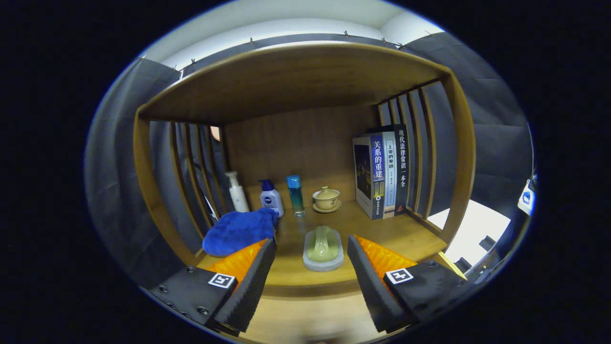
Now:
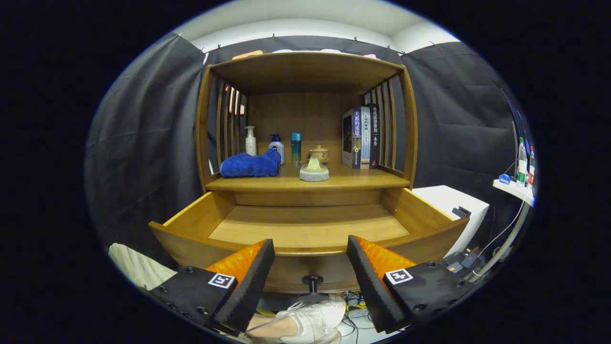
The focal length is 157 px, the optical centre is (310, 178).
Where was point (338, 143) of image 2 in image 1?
[349, 178]
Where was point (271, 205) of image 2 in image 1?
hidden
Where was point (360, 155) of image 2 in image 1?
[383, 203]
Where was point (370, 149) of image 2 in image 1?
[396, 193]
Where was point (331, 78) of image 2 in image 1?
[331, 89]
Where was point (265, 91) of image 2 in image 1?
[241, 118]
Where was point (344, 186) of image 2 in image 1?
hidden
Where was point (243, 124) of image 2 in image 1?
[223, 169]
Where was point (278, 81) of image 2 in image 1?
[252, 105]
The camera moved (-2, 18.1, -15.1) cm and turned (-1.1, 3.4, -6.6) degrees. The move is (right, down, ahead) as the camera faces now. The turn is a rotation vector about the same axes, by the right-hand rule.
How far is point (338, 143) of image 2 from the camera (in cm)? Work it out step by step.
Match in image 1: (349, 178)
Lens distortion: too large to triangulate
Estimated depth: about 68.3 cm
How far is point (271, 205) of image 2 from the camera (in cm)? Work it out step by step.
Match in image 1: hidden, so can't triangulate
Estimated depth: about 48.6 cm
